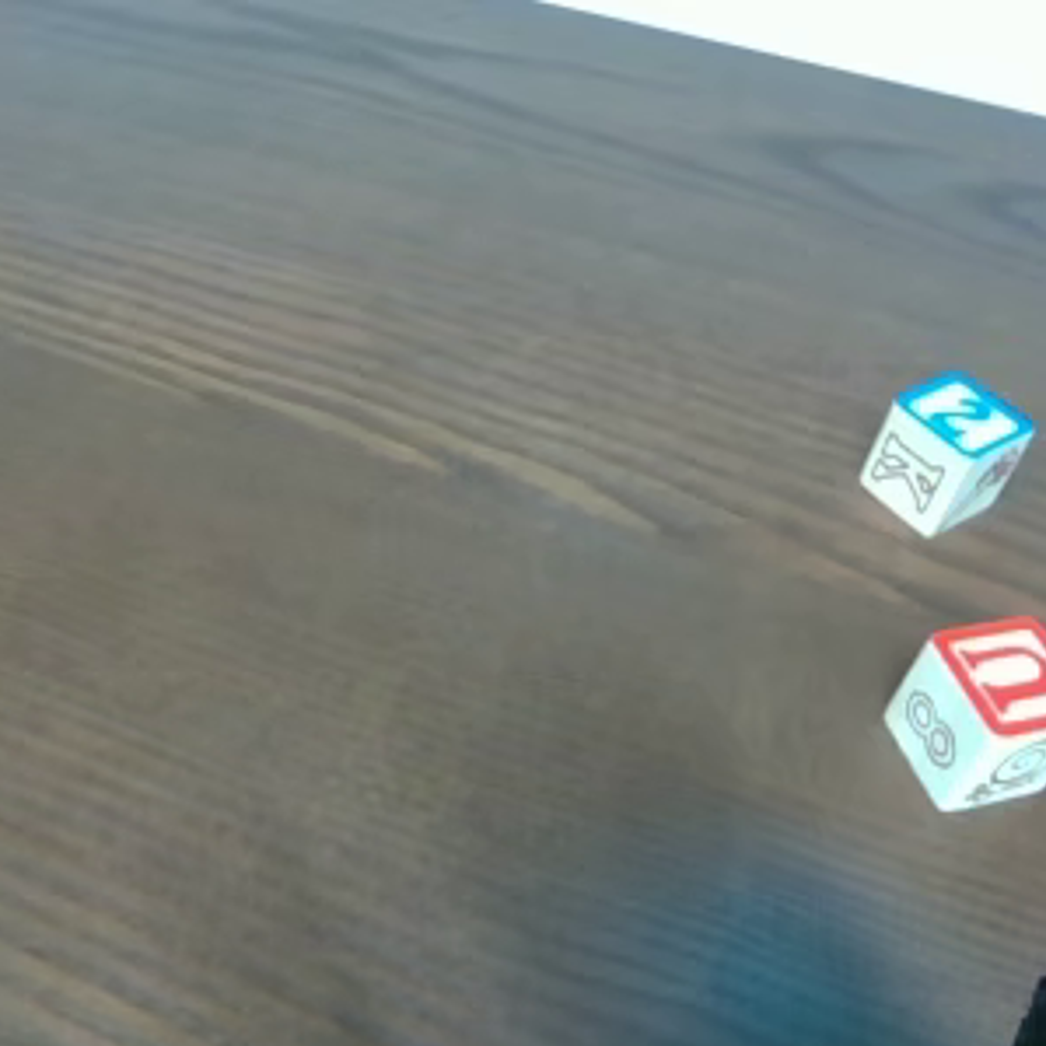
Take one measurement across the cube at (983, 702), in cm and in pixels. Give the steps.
Physical size ≈ 4.3 cm
Edges: (937, 633), (1040, 787)
Apparent size = sqrt((1040 - 937)^2 + (787 - 633)^2) = 185 px
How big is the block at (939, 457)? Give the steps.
Physical size ≈ 4.1 cm
Edges: (899, 512), (989, 392)
Apparent size = sqrt((989 - 899)^2 + (512 - 392)^2) = 150 px
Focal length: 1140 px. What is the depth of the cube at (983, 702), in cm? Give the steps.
Distance = focal length * physical size / apparent size = 1140 * 4.3 / 185 = 26.5 cm
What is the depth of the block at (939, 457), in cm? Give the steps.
Distance = focal length * physical size / apparent size = 1140 * 4.1 / 150 = 31.2 cm
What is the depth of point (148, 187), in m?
0.41
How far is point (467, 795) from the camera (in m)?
0.25
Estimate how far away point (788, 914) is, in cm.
24.2
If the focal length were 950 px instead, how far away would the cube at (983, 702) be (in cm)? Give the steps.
Distance = focal length * physical size / apparent size = 950 * 4.3 / 185 = 22.1 cm
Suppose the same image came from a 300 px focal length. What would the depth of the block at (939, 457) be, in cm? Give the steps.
Distance = focal length * physical size / apparent size = 300 * 4.1 / 150 = 8.2 cm
